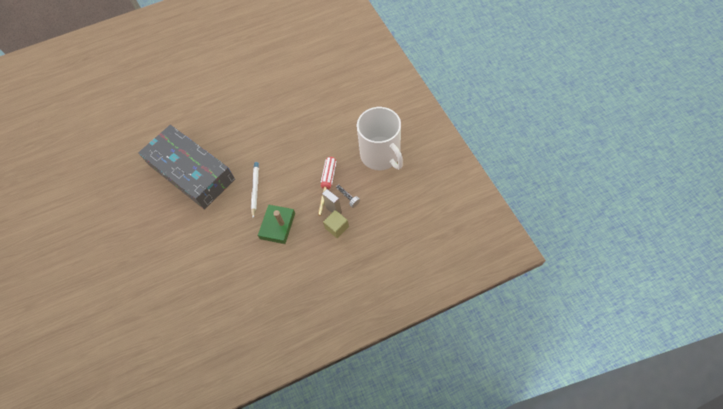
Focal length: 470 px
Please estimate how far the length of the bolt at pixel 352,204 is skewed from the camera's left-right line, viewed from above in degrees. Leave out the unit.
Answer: 47
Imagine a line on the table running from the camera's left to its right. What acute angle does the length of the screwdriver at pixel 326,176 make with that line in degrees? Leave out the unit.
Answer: 81
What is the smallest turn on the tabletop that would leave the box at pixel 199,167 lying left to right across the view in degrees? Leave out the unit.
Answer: 39
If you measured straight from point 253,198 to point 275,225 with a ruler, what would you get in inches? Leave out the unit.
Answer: 3
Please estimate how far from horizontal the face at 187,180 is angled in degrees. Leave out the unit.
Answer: 0
